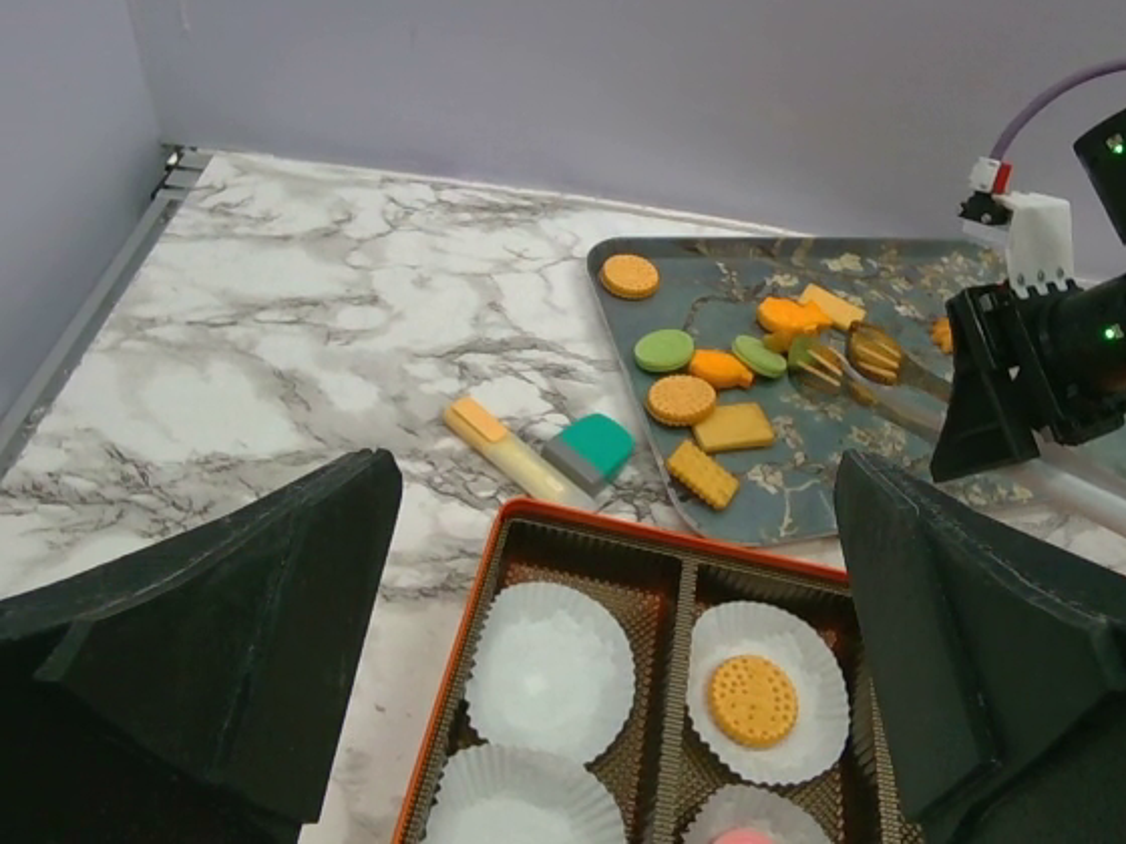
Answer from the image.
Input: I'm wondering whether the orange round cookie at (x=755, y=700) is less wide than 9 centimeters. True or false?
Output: true
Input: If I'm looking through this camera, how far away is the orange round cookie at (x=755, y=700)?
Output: 0.412 meters
